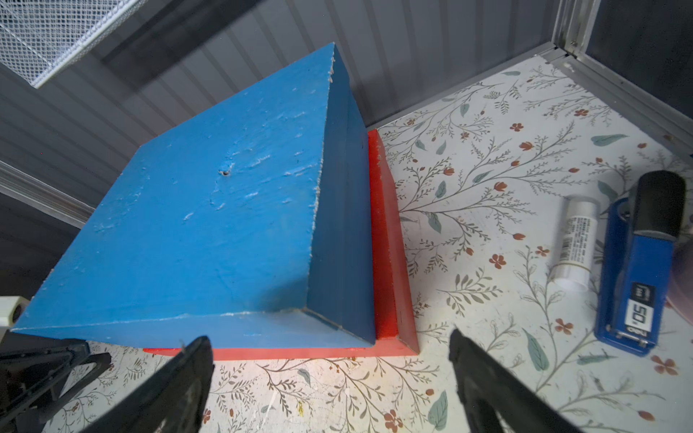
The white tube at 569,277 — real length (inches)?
3.9 inches
